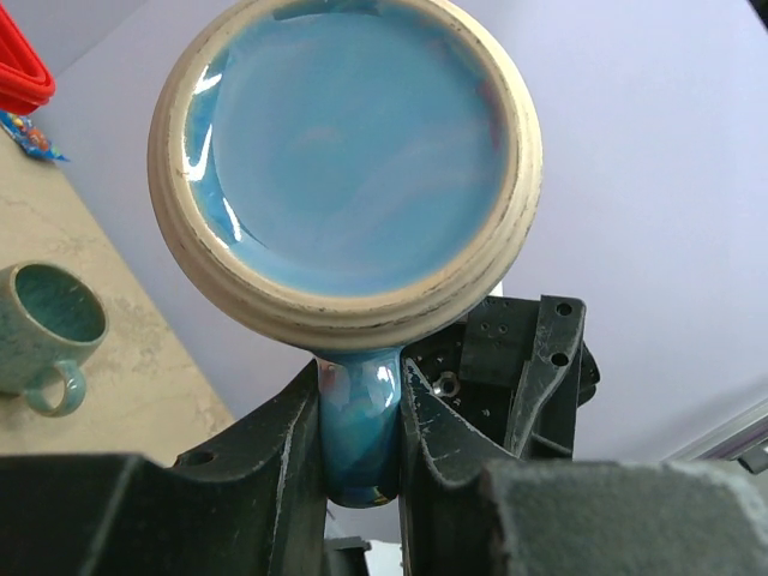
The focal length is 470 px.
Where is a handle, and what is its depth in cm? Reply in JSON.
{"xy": [358, 383], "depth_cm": 10.6}
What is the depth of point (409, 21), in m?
0.099
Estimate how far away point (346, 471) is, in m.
0.108
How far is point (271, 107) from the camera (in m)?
0.099
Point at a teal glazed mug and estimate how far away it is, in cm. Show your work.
Location: (345, 150)
Opposite edges: (223, 310), (533, 110)
Size in pixels = √((533 - 223)² + (310 - 110)²) = 369 px
Real size ≈ 7.5 cm
Distance = focal length × real size / size in pixels = 470 × 7.5 / 369 = 9.6 cm
